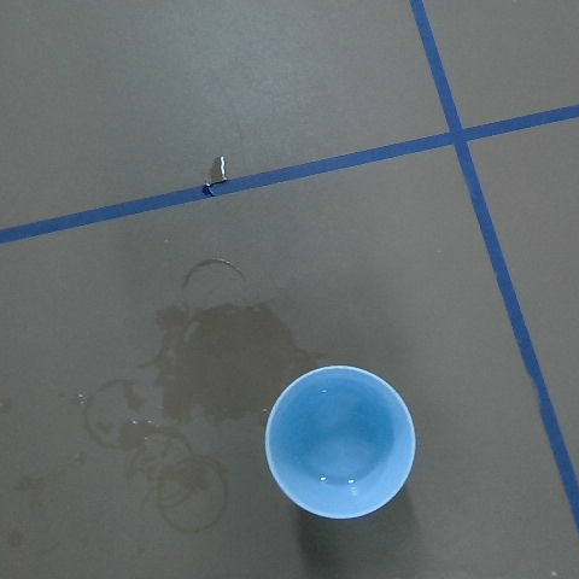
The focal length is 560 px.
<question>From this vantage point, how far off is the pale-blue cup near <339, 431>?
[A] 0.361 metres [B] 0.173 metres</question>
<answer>[A] 0.361 metres</answer>
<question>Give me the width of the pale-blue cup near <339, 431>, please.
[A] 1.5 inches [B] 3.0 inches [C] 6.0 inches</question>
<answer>[B] 3.0 inches</answer>
